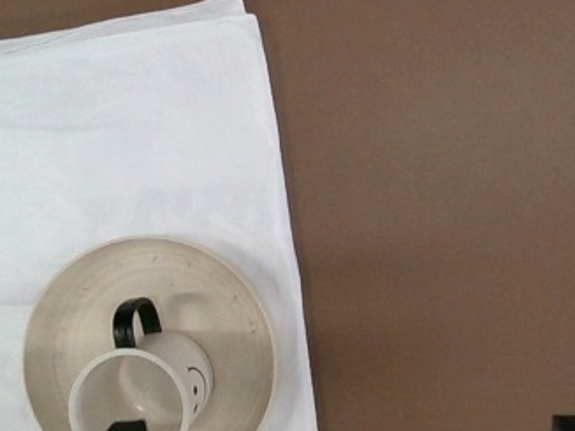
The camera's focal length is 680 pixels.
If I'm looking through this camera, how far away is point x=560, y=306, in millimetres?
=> 587 millimetres, roughly.
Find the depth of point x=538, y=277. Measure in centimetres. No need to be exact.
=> It's roughly 59 centimetres from the lens.
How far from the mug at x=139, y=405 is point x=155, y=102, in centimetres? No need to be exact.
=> approx 27 centimetres
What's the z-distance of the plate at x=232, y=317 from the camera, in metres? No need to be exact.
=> The plate at x=232, y=317 sits about 0.63 metres away.
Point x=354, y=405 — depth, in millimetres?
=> About 626 millimetres.
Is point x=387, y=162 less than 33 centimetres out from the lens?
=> No
